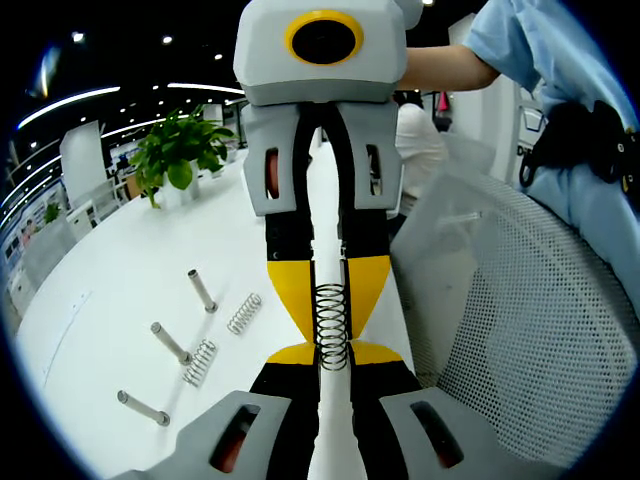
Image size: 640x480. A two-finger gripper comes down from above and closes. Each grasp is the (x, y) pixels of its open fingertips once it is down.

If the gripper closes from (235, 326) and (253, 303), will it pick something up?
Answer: No

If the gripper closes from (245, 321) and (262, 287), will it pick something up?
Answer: No

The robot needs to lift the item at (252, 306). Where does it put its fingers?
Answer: [[230, 311], [262, 318]]

